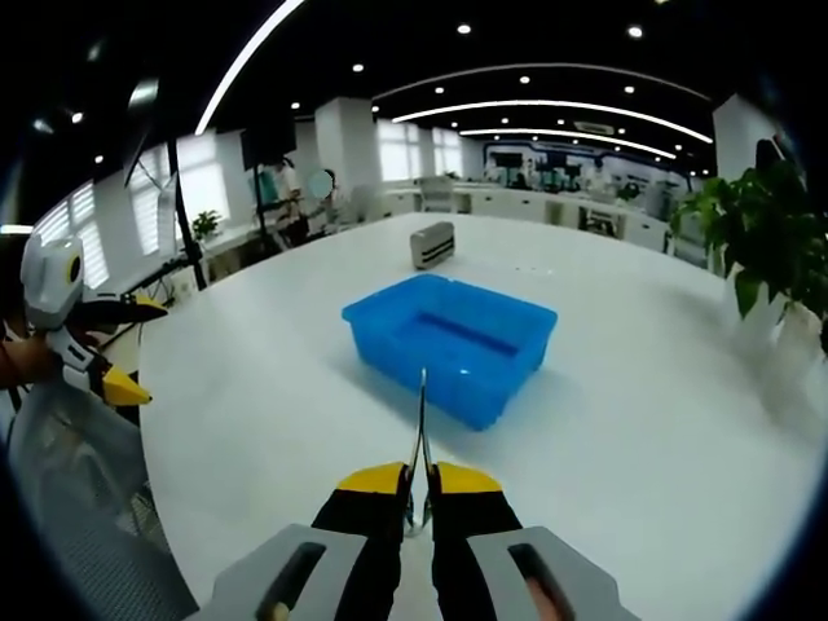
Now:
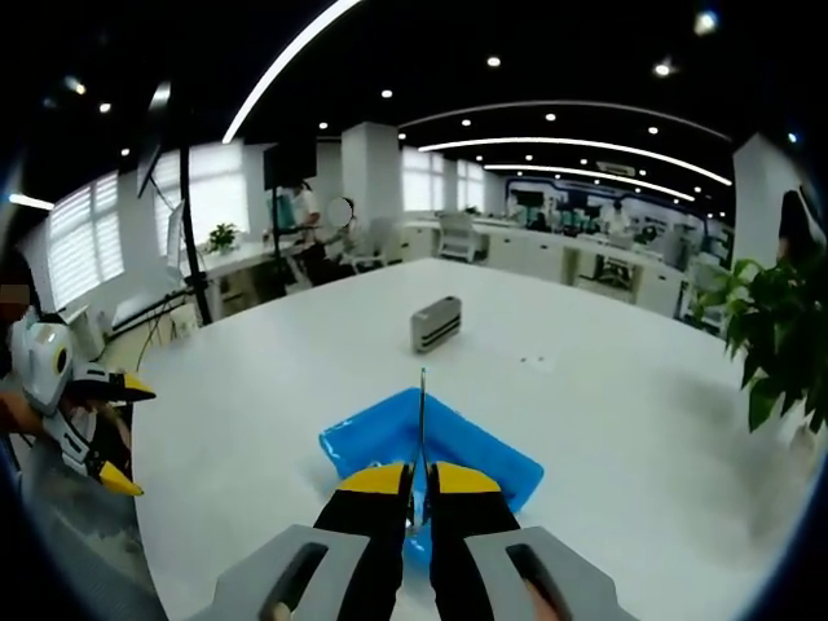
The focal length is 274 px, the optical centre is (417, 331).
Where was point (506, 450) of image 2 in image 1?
[520, 305]
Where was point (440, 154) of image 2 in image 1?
[415, 124]
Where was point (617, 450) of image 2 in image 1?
[621, 329]
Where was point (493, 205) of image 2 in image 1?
[471, 169]
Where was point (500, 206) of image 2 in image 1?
[478, 170]
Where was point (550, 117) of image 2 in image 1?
[524, 79]
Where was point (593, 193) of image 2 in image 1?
[572, 153]
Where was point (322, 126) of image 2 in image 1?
[294, 106]
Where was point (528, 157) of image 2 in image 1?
[504, 120]
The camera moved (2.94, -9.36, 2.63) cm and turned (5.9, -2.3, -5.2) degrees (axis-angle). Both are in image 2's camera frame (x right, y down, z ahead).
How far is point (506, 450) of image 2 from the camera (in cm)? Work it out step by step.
In image 1: (520, 305)
Lens distortion: too large to triangulate
Estimated depth ≈ 21.3 cm
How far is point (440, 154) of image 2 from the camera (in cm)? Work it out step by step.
In image 1: (415, 124)
Lens distortion: too large to triangulate
Estimated depth ≈ 520.5 cm
